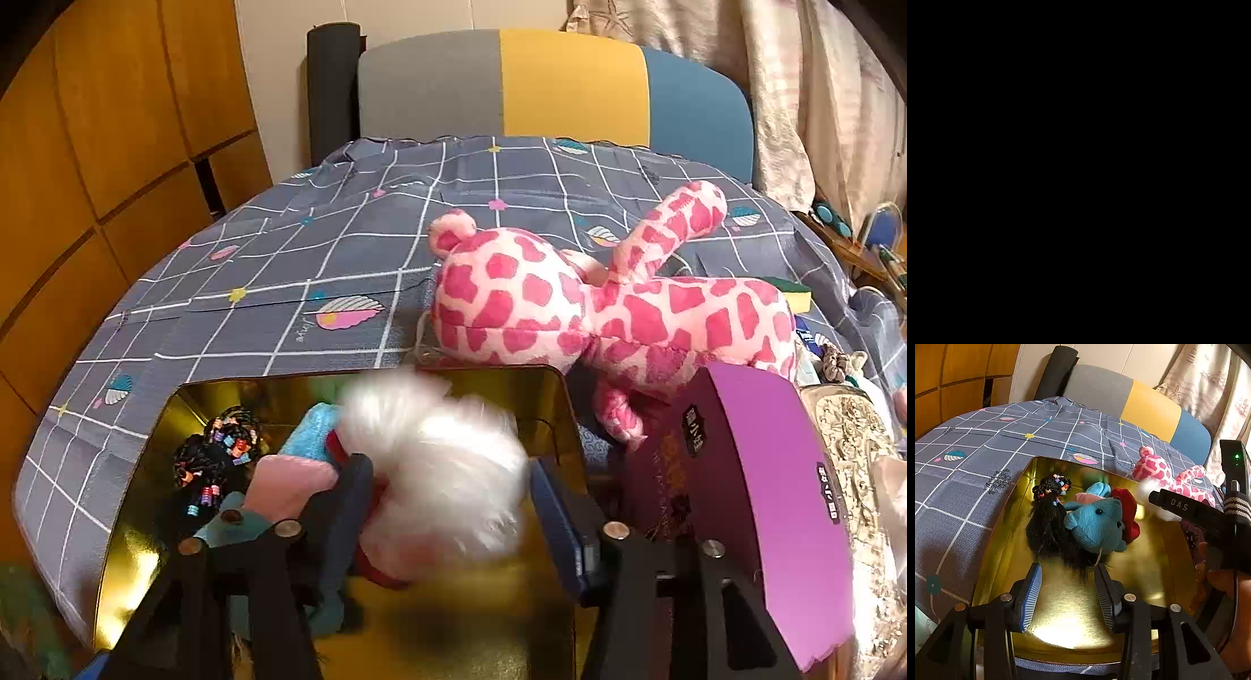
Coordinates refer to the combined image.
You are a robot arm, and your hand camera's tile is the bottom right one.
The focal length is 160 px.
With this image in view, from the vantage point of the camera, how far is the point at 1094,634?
0.472 ft

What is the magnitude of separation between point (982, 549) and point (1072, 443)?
371 millimetres

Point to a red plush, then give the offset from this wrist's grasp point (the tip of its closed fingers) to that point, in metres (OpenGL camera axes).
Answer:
[1128, 509], offset (0.086, 0.049, -0.122)

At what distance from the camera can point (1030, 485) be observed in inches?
10.08

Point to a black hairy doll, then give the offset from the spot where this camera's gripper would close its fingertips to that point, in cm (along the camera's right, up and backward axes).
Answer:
(1045, 530), offset (-3.0, 2.4, -5.3)

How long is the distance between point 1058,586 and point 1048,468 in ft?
0.637

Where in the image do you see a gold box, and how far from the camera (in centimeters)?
[1156, 550], 25.9 centimeters

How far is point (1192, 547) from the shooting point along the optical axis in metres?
0.216

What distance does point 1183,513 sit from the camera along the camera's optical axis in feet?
0.404

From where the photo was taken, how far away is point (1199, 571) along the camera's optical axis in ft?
0.405

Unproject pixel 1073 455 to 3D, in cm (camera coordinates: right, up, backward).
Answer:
(-2.3, 14.3, -38.2)

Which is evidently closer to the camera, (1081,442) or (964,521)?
(964,521)

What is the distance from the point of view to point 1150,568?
0.231 metres

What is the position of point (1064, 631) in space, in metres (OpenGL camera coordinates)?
(-0.017, -0.130, -0.137)

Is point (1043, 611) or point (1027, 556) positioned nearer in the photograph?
point (1043, 611)

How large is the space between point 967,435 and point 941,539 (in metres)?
0.352

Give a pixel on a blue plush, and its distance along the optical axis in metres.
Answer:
(1094, 525), 0.178 metres

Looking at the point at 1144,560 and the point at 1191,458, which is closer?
the point at 1144,560

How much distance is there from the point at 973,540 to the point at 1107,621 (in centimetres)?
18.8

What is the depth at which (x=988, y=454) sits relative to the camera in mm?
294

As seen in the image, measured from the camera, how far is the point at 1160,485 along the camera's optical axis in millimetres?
289
